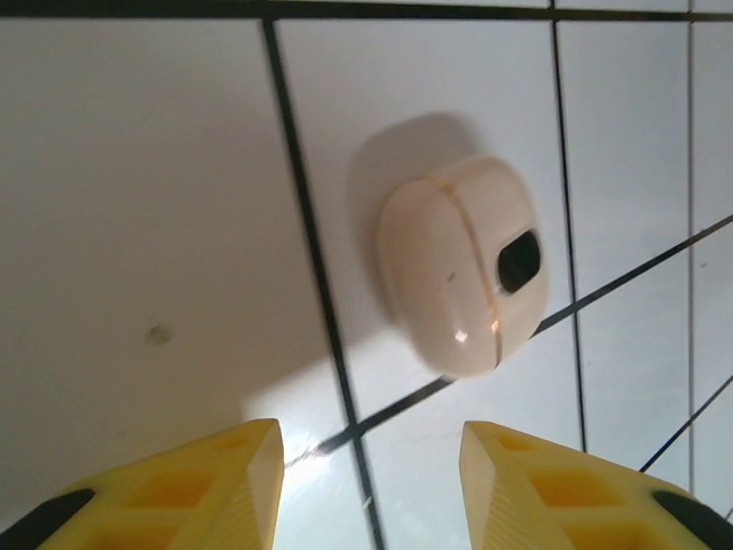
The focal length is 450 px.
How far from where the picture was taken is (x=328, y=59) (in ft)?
0.33

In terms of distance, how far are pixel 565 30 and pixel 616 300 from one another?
10.6 centimetres

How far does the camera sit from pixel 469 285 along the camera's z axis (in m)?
0.10

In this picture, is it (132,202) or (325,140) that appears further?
(325,140)

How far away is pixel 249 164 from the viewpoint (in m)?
0.10

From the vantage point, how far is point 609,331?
0.608 ft

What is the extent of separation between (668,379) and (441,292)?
0.610ft

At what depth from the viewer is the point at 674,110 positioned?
0.641 feet

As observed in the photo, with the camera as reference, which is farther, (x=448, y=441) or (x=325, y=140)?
(x=448, y=441)

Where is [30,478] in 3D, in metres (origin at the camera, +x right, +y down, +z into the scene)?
(-0.059, 0.035, 0.079)

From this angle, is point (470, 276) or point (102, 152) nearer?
point (102, 152)

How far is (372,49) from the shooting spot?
10.8 cm

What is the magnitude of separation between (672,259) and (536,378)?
0.11 m

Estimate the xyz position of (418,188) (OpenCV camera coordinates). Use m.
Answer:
(0.012, -0.020, 0.103)

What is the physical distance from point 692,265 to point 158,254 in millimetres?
245

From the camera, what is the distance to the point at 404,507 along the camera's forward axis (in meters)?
0.13

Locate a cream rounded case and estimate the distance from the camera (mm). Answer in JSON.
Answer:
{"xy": [458, 264], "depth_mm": 100}

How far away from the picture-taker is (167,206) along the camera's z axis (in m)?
0.09
